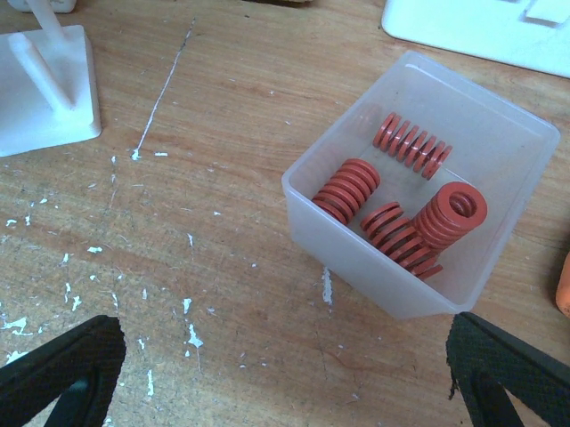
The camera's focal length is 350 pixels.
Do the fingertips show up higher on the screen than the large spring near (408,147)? no
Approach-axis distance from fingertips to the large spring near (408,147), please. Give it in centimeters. 17.9 cm
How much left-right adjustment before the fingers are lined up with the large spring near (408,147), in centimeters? 8.9 cm right
